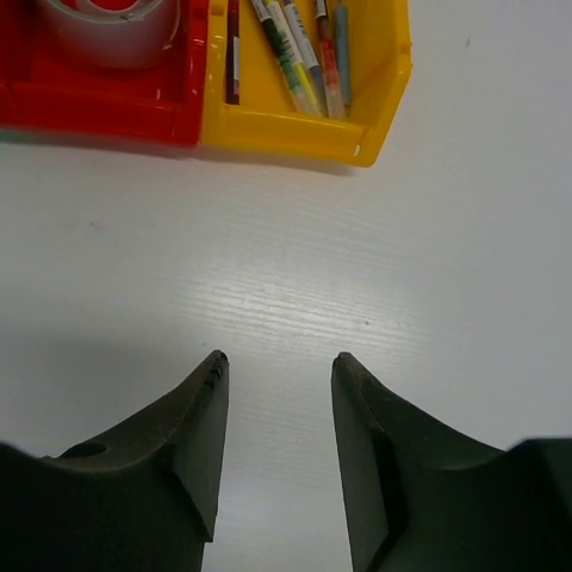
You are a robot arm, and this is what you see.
Input: Looking at the image, is the red container at (35,89) situated on the gripper's left or right? Answer in a sentence.
Output: The side of the gripper that the red container at (35,89) is on is the left.
Input: Looking at the image, is the translucent white tape roll at (128,38) situated on the gripper's left or right? Answer in a sentence.
Output: The side of the gripper that the translucent white tape roll at (128,38) is on is the left.
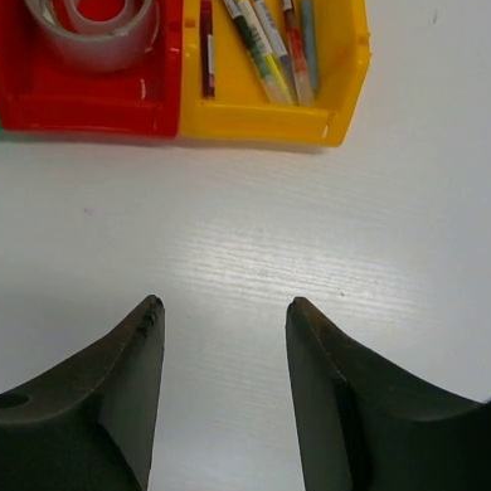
Input: Looking at the image, is the red container at (42,96) situated on the gripper's left or right? Answer in a sentence.
Output: The side of the gripper that the red container at (42,96) is on is the left.
